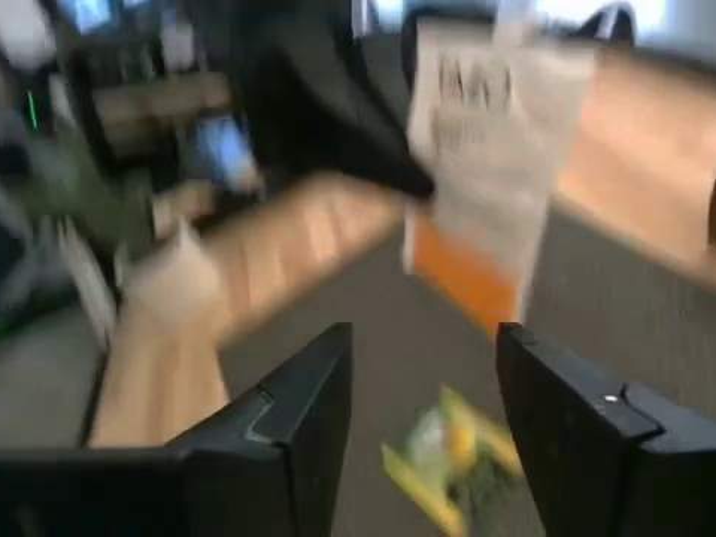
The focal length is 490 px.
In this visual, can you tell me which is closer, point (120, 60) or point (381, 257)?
point (120, 60)

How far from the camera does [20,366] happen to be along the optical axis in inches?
27.40

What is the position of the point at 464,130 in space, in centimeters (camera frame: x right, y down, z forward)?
(3.2, -4.1, 14.4)

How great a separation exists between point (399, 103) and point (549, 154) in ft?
0.233

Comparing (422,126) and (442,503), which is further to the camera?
(442,503)

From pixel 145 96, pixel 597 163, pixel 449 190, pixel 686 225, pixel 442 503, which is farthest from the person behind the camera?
pixel 597 163

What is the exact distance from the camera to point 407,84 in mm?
187

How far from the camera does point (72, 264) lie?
2.099ft

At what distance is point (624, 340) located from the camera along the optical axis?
1.077ft

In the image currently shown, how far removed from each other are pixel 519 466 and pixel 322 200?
441 mm

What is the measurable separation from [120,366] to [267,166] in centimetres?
47.5

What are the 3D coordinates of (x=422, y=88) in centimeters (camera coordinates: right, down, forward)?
(2.0, -5.6, 15.1)

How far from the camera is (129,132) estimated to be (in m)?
0.179

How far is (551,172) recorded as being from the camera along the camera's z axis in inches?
4.96

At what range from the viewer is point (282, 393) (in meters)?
0.073

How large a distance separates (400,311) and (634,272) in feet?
0.646

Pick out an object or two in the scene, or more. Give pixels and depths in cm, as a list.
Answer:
- packet (488, 166): 14.1 cm

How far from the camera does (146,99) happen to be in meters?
0.180
